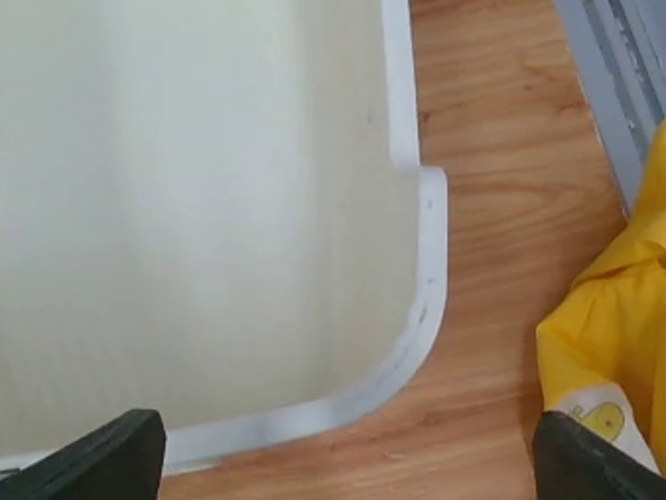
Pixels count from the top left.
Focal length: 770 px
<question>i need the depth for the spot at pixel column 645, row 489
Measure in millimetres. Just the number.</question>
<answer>100</answer>
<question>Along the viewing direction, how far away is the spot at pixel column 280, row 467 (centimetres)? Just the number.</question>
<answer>38.6</answer>
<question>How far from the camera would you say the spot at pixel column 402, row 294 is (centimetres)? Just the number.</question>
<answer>22.7</answer>
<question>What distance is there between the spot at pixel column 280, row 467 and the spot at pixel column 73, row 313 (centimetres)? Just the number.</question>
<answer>13.4</answer>
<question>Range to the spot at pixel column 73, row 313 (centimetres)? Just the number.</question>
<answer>40.6</answer>
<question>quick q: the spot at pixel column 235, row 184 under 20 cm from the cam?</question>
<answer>no</answer>
